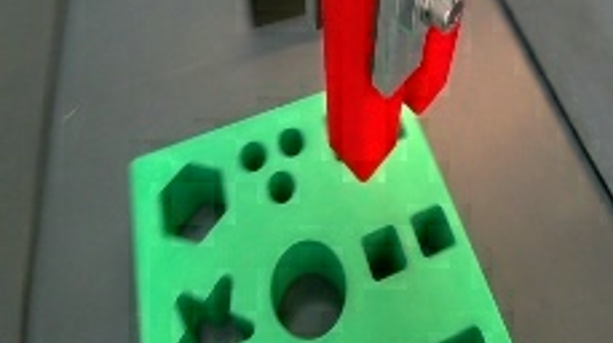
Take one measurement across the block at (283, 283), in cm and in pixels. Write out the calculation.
True span ~ 23.8 cm
Endpoints: (137, 292), (479, 273)
Span in the image = sqrt((479 - 137)**2 + (292 - 273)**2) = 343 px
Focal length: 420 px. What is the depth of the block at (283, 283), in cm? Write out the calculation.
Distance = focal length * true span / span in the image = 420 * 23.8 / 343 = 29.1 cm
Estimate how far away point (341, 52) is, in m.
0.149
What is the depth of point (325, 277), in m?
0.338
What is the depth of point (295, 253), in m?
0.311
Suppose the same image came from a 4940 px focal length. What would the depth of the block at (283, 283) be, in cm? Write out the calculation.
Distance = focal length * true span / span in the image = 4940 * 23.8 / 343 = 342.8 cm
